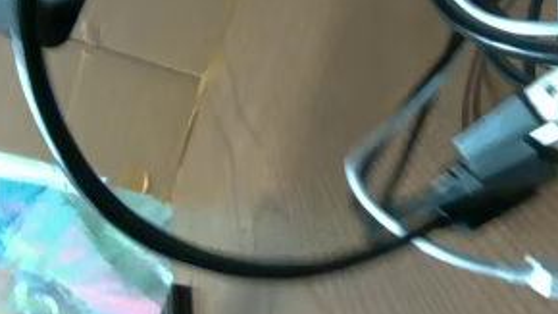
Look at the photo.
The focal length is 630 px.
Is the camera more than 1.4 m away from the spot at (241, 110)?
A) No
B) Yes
A
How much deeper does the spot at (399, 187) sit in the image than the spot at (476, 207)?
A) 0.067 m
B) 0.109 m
B
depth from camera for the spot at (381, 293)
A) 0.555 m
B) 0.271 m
B
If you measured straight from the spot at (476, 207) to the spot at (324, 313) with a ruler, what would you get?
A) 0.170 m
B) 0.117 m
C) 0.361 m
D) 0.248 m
A
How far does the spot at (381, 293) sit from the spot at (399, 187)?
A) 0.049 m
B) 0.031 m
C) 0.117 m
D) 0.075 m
A
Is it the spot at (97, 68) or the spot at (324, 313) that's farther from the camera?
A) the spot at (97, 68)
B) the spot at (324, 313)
A
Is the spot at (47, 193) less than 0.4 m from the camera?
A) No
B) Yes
A
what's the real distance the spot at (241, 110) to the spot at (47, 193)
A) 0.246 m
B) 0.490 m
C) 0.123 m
B
